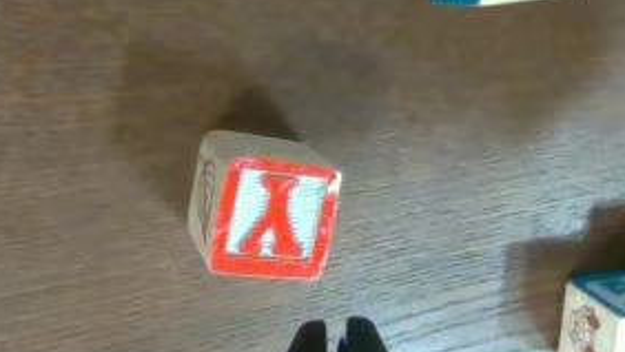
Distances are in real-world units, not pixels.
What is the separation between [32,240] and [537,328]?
6.77 inches

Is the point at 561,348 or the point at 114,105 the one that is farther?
the point at 561,348

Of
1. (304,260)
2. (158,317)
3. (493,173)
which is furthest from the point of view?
(493,173)

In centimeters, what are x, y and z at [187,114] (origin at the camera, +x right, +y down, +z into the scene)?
(-3.4, -1.7, 19.9)

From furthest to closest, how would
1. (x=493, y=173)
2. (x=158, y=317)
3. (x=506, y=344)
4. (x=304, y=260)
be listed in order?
(x=506, y=344)
(x=493, y=173)
(x=158, y=317)
(x=304, y=260)

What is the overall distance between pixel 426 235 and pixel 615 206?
0.249 ft

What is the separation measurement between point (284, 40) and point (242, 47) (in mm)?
12

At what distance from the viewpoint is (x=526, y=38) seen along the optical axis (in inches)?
8.93

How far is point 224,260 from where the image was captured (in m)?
0.181

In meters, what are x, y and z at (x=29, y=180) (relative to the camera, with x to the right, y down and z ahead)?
(-0.073, 0.001, 0.191)

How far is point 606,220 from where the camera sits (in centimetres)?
25.8

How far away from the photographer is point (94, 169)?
0.196 meters

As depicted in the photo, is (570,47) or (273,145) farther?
(570,47)

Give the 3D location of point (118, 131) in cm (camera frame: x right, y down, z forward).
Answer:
(-5.2, -1.2, 19.5)

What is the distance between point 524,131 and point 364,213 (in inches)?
2.40

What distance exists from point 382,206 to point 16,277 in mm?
106

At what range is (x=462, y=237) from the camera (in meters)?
0.240

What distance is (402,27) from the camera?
21.2 cm

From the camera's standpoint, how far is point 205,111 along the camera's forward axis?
0.201 m

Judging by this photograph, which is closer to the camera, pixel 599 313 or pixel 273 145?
pixel 273 145

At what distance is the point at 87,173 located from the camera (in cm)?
19.6

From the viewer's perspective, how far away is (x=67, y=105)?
0.620ft

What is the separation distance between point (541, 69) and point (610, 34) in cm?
2.9
